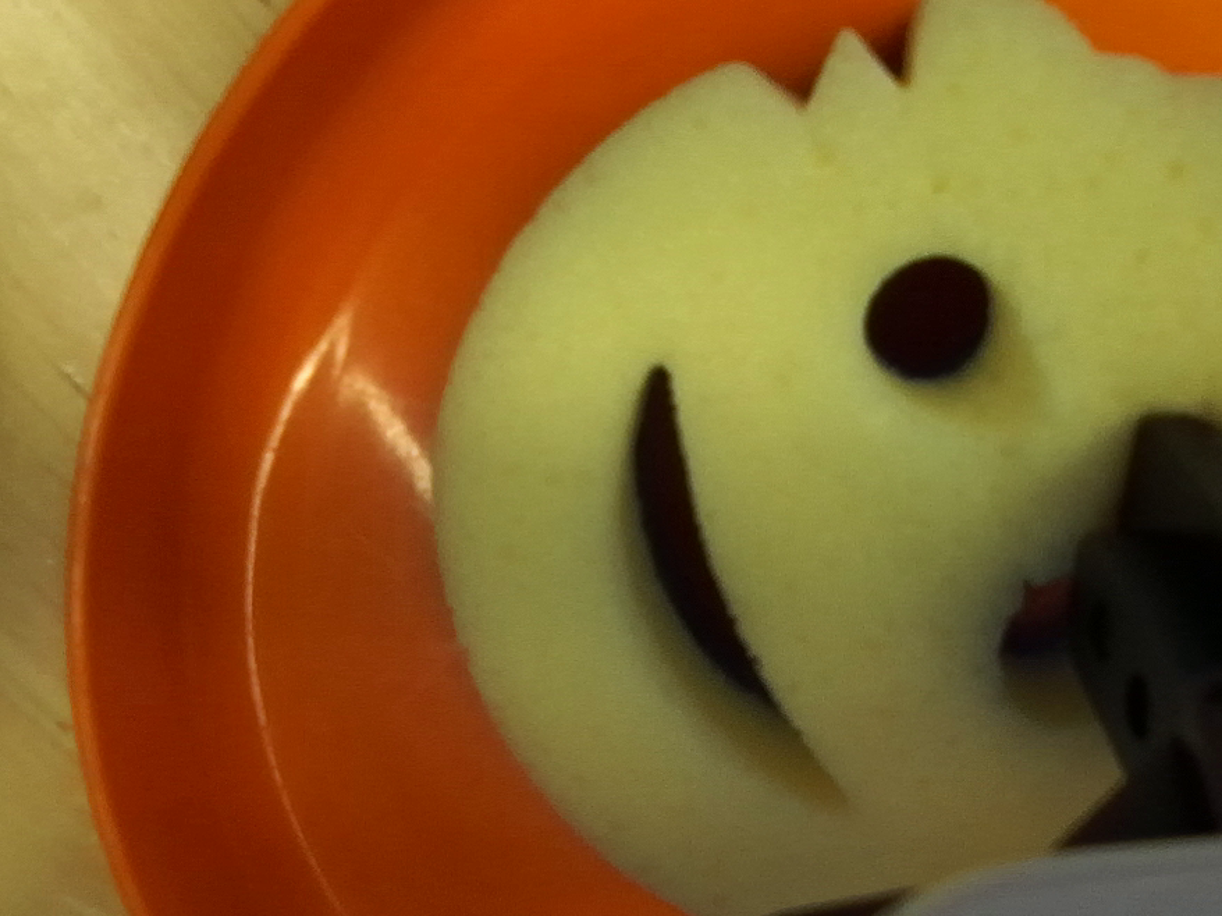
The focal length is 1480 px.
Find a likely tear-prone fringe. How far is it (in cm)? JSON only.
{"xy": [1217, 144], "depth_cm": 14.8}
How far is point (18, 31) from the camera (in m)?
0.183
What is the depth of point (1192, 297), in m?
0.151
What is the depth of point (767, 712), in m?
0.174
